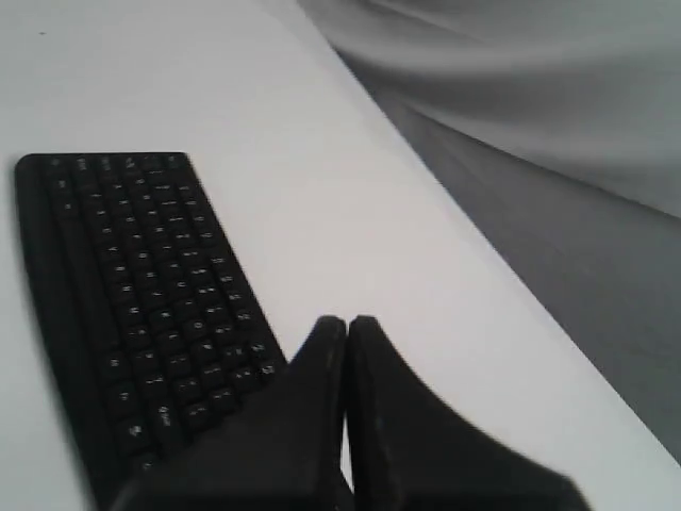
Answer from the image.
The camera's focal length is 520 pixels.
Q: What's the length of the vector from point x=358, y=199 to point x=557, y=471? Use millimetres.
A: Straight line: 343 mm.
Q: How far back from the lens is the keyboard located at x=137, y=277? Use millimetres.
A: The camera is 394 mm from the keyboard located at x=137, y=277.
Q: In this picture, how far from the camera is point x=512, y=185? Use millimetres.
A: The camera is 1033 mm from point x=512, y=185.
